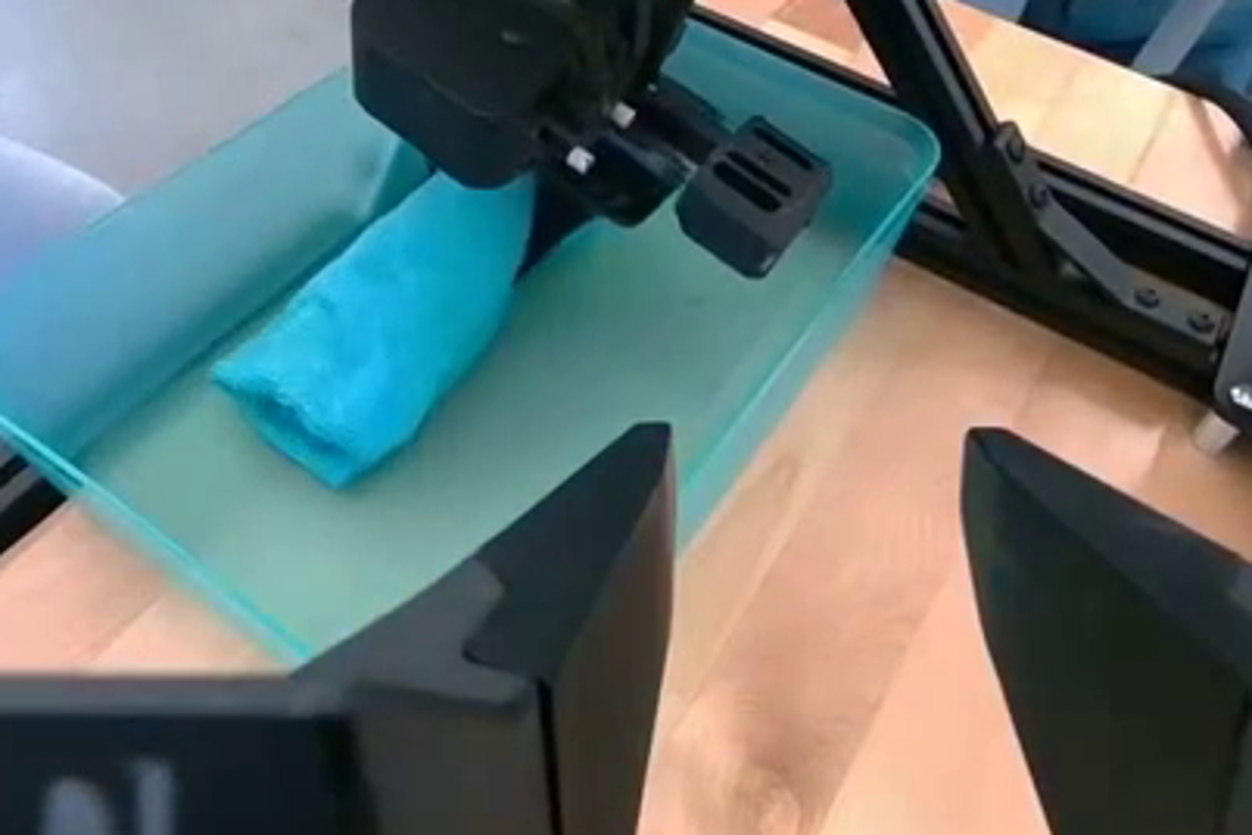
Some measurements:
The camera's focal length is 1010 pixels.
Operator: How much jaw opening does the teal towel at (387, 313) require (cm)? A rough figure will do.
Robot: I'd put it at 6 centimeters.
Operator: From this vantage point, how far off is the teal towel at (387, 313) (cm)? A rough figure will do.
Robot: It's about 31 centimeters away.
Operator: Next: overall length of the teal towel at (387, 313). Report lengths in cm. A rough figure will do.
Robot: My estimate is 12 centimeters.
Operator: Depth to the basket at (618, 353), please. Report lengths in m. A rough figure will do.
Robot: I'd say 0.36 meters.
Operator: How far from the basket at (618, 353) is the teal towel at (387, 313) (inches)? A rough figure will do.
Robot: roughly 3 inches
